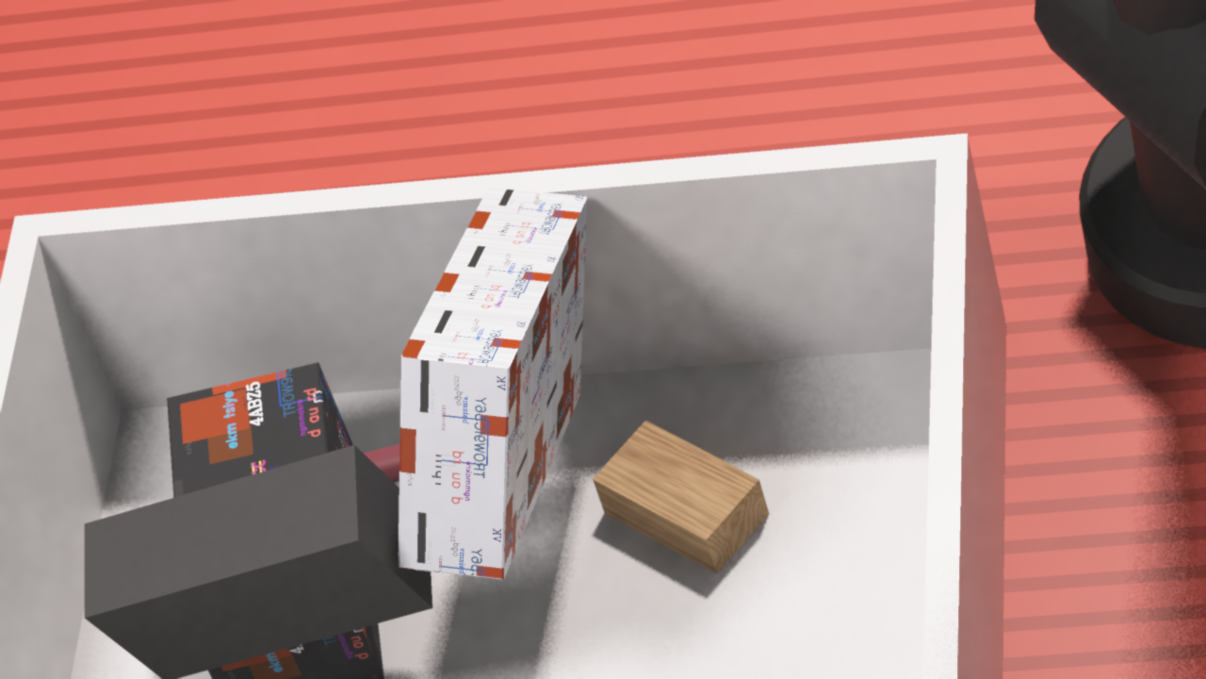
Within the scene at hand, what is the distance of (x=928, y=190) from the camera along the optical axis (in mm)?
1582

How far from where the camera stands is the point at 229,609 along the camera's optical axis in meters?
1.502

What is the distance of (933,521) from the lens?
1455 millimetres

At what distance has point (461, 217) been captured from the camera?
1.616 meters

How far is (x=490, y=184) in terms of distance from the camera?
1.609 metres

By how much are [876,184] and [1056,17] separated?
0.320ft

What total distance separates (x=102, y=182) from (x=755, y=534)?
393mm

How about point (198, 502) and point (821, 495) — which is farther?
point (821, 495)

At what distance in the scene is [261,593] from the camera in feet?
4.897

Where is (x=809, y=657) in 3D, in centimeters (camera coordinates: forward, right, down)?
(157.2, 8.2, 12.6)

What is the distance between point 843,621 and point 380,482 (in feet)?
0.677

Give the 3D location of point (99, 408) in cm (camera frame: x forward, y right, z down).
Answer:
(170.4, -21.7, 3.0)

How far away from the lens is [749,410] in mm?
1658

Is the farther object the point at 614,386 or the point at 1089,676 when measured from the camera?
the point at 614,386

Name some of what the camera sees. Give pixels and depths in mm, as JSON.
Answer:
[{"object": "block", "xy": [252, 566], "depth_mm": 1478}]

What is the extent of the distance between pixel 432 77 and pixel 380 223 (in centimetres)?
21.8

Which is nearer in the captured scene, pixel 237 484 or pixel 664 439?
pixel 237 484

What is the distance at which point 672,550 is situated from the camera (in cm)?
162.0
